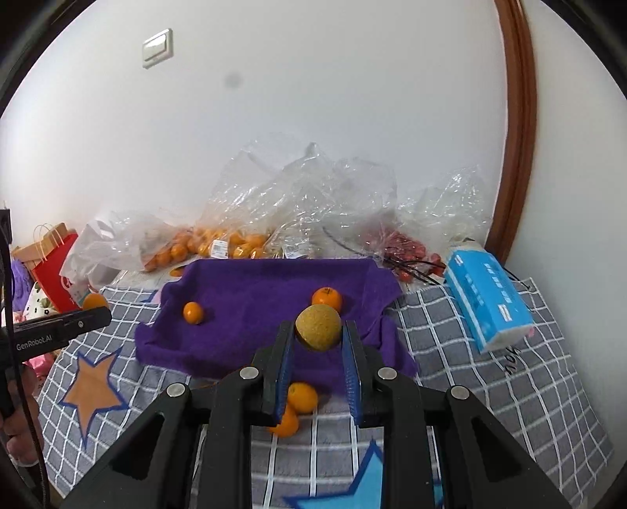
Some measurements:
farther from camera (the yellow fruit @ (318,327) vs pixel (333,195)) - Pixel (333,195)
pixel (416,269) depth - 39cm
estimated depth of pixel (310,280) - 40cm
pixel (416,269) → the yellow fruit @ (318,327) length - 32cm
